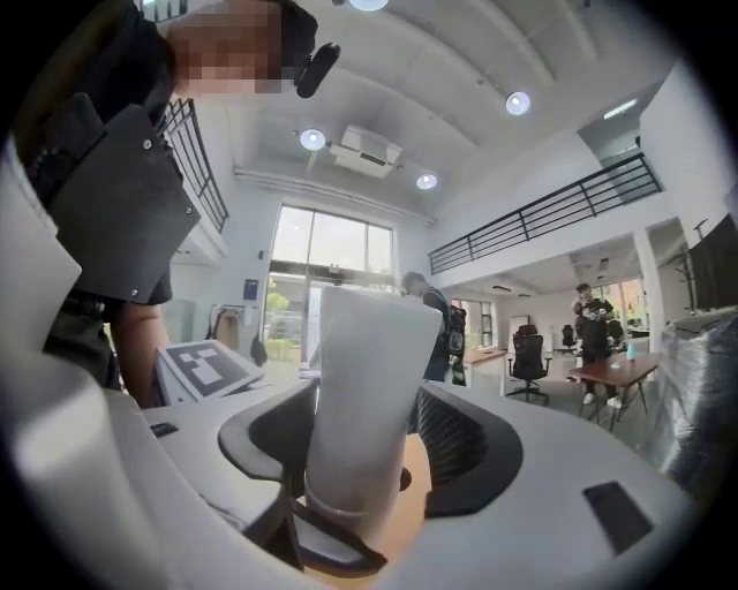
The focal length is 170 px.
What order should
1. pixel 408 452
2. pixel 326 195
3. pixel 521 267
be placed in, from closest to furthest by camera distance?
pixel 408 452, pixel 521 267, pixel 326 195

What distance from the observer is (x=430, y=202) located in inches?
259.90

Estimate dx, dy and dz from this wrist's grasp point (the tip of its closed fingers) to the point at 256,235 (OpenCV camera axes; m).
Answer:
(-3.070, -1.666, 4.111)

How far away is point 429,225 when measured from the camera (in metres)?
6.788

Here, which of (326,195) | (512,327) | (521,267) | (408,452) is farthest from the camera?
(512,327)

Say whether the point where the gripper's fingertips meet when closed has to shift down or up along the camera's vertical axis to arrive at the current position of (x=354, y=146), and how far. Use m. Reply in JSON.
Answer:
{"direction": "up", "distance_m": 4.048}

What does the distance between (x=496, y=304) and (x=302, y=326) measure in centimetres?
916.6

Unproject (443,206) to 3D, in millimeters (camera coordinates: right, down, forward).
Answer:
(2985, -3441, 6152)

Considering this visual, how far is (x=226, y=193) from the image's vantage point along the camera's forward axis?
11.778ft

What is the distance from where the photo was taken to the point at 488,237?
14.711ft

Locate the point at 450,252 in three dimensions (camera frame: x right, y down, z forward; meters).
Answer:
(2.966, -1.472, 5.837)

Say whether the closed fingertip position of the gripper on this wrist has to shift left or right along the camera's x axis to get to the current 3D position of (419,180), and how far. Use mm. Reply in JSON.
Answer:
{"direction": "right", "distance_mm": 1633}

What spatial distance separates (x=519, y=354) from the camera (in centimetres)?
262.8

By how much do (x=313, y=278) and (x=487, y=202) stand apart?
5.912 meters

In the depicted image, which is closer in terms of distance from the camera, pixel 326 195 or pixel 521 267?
pixel 521 267

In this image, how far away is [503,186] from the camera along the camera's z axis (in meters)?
3.891

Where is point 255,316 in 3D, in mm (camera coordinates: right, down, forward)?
(-2778, 558, 3860)

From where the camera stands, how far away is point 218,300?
11.525 feet

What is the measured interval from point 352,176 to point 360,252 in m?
2.733

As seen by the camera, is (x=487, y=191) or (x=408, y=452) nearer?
(x=408, y=452)

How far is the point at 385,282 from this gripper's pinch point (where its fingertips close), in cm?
614.1

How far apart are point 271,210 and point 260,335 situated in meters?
3.601

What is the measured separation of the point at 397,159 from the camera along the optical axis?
4919 millimetres

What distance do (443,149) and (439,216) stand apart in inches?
98.99

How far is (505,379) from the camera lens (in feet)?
8.268

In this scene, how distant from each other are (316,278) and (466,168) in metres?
6.398

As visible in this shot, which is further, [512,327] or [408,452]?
[512,327]
